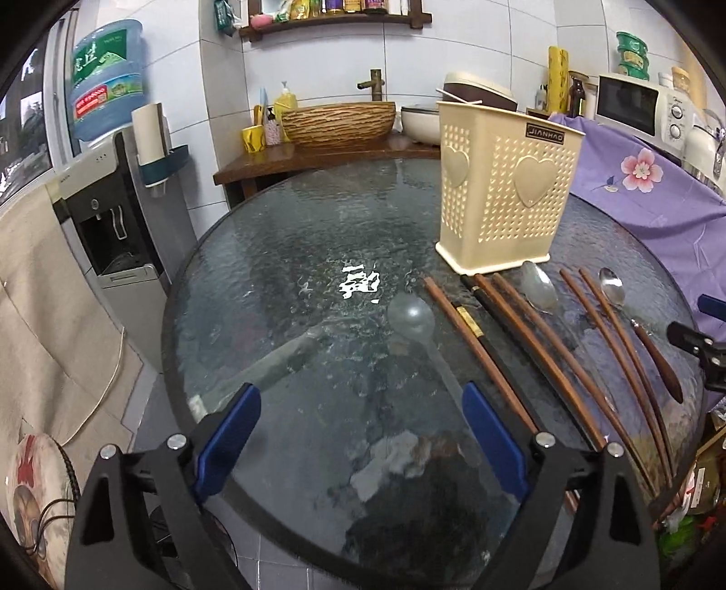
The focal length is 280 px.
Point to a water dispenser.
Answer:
(113, 209)

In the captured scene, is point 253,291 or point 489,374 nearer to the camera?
point 489,374

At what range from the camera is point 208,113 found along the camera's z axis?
615 millimetres

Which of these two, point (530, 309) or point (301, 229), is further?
point (301, 229)

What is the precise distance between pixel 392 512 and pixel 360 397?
75 mm

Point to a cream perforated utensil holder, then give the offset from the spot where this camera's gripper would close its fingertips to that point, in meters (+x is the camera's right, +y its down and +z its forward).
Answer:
(504,191), offset (0.120, -0.132, 0.067)

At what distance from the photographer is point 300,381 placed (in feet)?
0.589

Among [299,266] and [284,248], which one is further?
[284,248]

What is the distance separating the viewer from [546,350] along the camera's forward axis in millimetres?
179

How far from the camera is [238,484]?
12.5 centimetres

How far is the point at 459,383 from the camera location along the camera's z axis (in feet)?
0.559

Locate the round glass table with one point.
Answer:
(282, 282)

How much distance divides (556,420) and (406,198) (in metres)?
0.374

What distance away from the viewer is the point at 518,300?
0.217m

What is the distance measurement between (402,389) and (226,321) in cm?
16.2

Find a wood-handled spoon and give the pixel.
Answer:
(612, 283)

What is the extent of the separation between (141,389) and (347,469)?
1.202 metres

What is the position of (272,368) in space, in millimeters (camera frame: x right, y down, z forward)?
(-64, 44, 188)

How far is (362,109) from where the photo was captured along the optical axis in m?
0.653

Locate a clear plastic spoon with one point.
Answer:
(410, 315)

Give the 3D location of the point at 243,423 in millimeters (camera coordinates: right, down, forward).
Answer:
(-46, 45, 94)

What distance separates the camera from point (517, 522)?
40 mm

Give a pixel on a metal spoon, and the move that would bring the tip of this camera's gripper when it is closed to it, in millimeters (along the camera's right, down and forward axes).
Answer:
[537,288], offset (156, -51, 82)
